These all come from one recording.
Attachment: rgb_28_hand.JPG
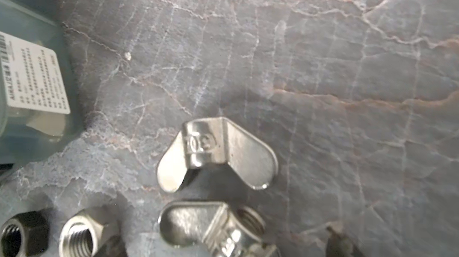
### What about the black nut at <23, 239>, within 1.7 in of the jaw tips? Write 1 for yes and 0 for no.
0

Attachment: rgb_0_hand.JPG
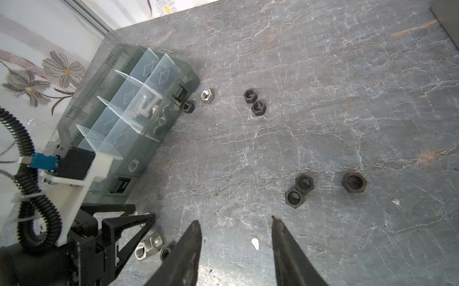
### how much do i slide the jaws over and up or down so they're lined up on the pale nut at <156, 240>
Left: 5 in, then down: 6 in

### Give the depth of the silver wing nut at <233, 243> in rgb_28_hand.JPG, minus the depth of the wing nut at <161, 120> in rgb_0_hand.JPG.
-8 in

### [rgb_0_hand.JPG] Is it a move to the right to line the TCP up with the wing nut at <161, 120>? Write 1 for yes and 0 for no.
0

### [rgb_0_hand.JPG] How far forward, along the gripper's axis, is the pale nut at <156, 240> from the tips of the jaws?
4 in

